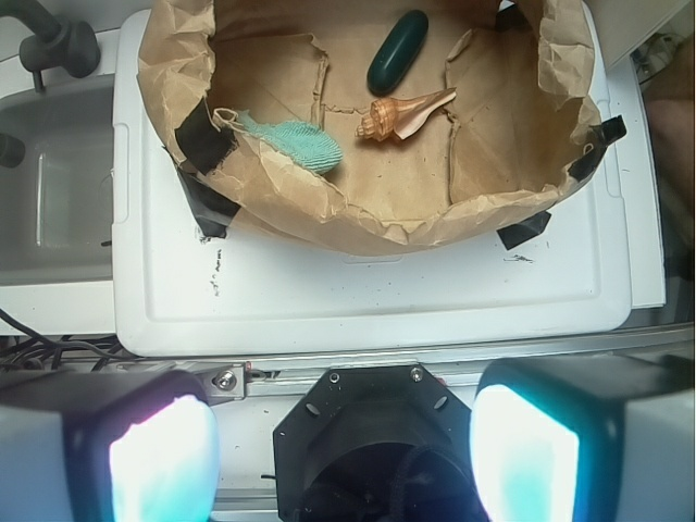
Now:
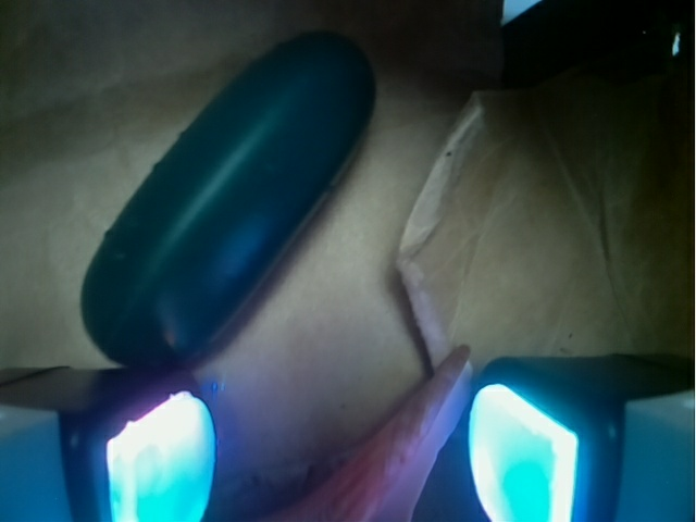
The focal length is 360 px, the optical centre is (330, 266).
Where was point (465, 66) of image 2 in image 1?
[483, 24]
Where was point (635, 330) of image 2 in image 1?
[513, 110]
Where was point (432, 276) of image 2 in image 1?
[453, 72]
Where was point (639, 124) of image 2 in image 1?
[525, 46]
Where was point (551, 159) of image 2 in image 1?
[501, 55]
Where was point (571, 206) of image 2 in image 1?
[503, 69]
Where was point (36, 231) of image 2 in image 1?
[361, 39]
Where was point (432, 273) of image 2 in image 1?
[453, 71]
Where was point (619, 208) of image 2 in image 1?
[516, 71]
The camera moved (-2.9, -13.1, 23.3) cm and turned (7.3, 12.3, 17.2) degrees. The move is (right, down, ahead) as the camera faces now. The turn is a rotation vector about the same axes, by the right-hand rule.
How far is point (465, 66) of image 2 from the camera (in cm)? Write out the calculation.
Same point in image 1: (483, 24)
Lens distortion: too large to triangulate
Estimated depth ≈ 8.1 cm
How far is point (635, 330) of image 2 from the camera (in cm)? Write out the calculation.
Same point in image 1: (513, 110)
Lens distortion: too large to triangulate
Estimated depth ≈ 8.1 cm
